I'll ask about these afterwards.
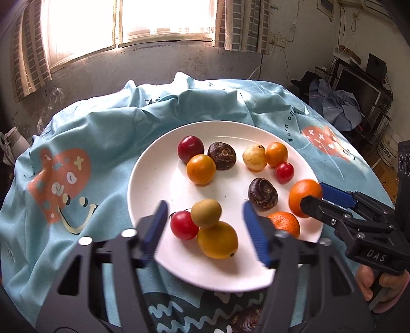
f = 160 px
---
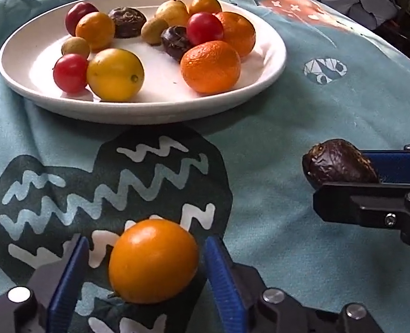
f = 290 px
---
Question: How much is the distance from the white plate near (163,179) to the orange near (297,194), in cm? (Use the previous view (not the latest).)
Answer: 16.9cm

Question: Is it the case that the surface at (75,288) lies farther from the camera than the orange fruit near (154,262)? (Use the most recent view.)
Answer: no

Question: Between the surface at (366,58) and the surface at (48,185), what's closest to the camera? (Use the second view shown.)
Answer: the surface at (48,185)

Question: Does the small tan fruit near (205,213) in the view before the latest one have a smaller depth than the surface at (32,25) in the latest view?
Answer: yes

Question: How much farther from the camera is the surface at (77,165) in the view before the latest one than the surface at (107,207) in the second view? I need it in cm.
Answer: 4.3cm

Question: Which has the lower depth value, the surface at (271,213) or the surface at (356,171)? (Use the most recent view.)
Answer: the surface at (356,171)

